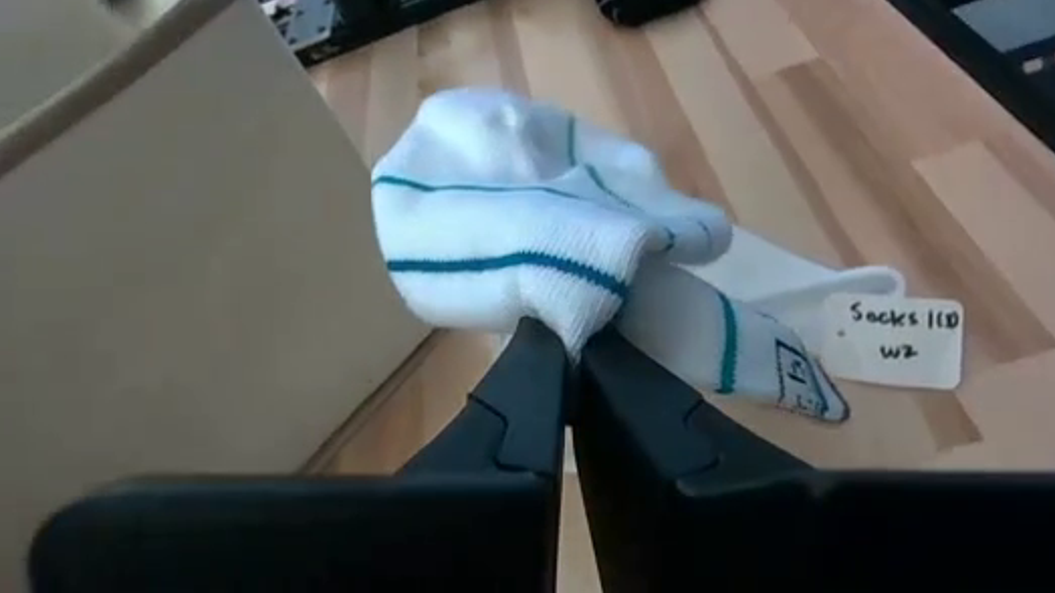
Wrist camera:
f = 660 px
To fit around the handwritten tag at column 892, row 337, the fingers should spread 33 mm.
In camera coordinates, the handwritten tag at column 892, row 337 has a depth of 253 mm.
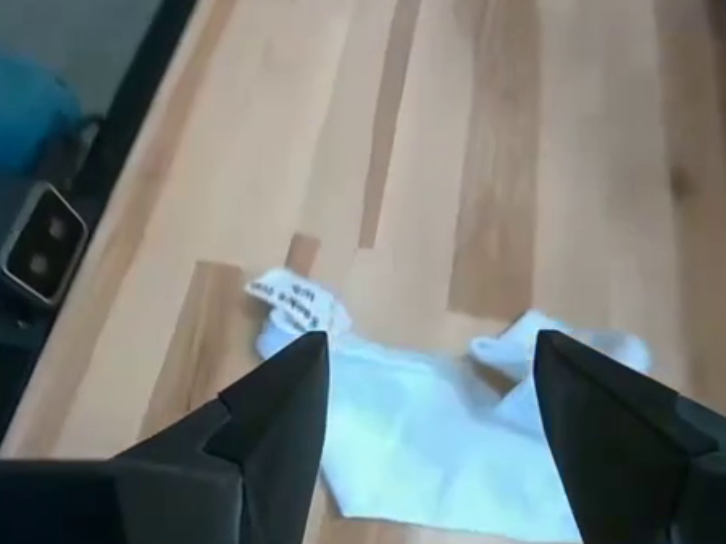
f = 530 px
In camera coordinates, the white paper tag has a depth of 246 mm.
